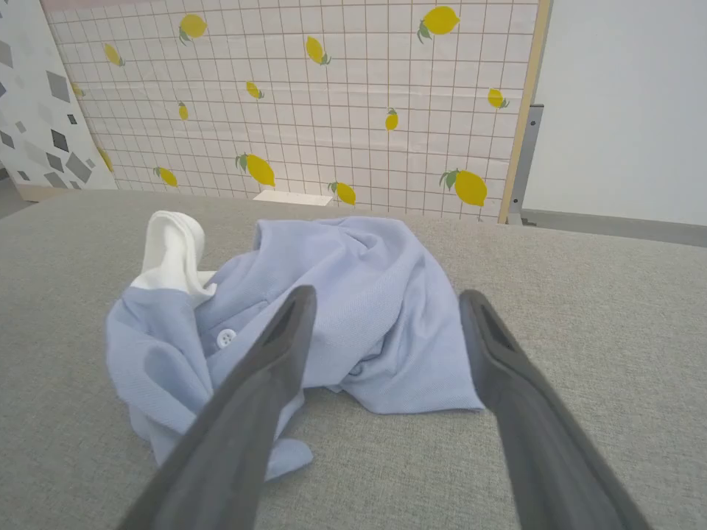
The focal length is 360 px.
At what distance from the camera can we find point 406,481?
19.5 cm

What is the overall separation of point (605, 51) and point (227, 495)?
3.618 feet

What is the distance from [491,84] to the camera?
0.761 m

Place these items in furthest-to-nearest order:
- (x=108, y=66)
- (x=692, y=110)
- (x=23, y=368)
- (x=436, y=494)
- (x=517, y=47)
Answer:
(x=108, y=66) → (x=692, y=110) → (x=517, y=47) → (x=23, y=368) → (x=436, y=494)

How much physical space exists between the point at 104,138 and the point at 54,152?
0.253 meters

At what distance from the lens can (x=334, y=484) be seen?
0.647 ft

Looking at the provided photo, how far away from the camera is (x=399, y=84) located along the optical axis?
81.7cm

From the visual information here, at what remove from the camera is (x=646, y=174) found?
3.007 feet

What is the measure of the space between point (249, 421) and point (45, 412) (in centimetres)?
26.2

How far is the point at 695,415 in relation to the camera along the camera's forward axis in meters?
0.207

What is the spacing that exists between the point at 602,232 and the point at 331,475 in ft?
3.712

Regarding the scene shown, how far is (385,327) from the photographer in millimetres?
225

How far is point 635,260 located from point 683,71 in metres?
0.780

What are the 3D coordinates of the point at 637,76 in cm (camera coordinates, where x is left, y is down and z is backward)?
(-67.5, -45.0, -80.7)

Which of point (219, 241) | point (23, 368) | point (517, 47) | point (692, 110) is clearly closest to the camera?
point (23, 368)

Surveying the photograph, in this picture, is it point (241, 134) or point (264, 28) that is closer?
point (264, 28)

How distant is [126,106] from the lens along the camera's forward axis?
1.065 meters

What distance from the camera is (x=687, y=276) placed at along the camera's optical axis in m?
0.327

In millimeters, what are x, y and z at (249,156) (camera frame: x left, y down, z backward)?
(291, -306, -1040)

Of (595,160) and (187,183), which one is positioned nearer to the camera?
(595,160)

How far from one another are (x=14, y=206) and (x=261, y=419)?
1.886 metres

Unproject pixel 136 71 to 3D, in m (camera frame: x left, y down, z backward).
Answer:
(0.582, -0.520, -0.989)

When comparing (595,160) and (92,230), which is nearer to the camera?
(92,230)
